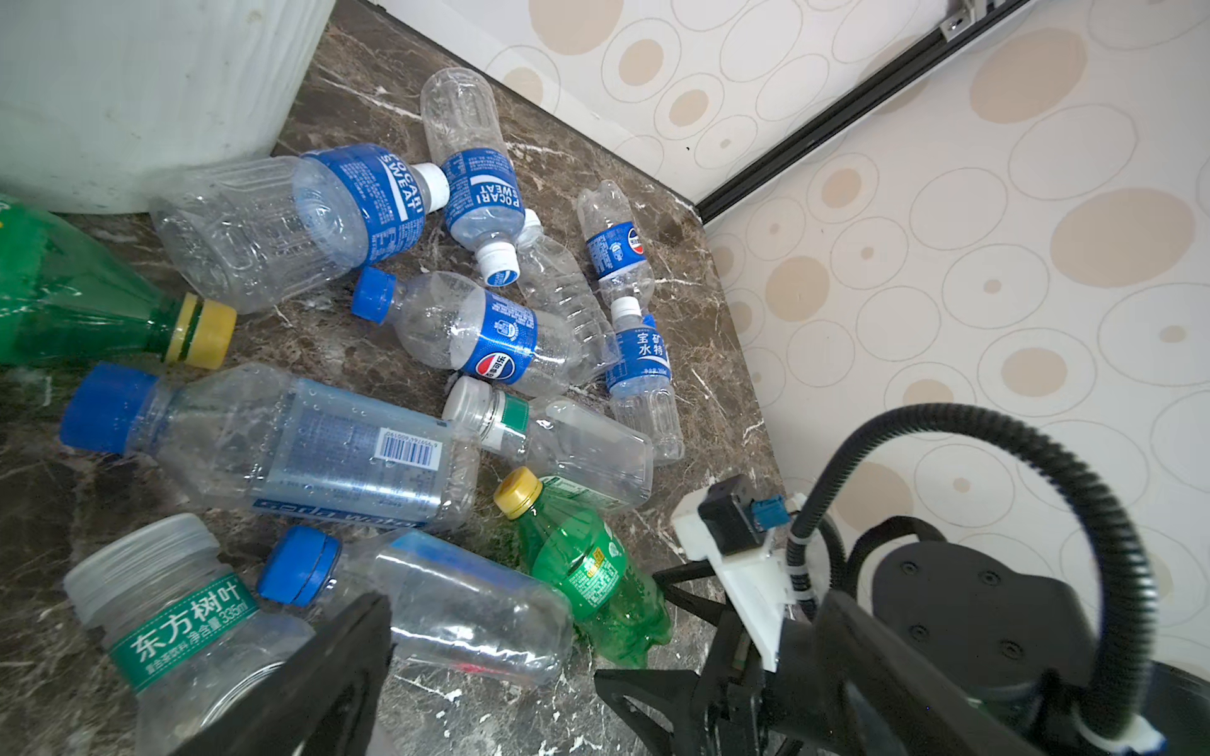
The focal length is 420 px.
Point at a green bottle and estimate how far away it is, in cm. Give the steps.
Position in the image: (573, 555)
Edge pixels: (507, 477), (651, 646)
Apparent size = sqrt((651 - 507)^2 + (646 - 477)^2) = 222 px
True size ≈ 15.3 cm
Distance from the camera = focal length * true size / apparent size = 420 * 15.3 / 222 = 28.9 cm
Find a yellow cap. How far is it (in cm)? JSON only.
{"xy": [518, 489], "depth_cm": 27.4}
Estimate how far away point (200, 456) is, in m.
0.170
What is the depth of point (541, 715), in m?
0.281
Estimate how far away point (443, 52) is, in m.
0.423
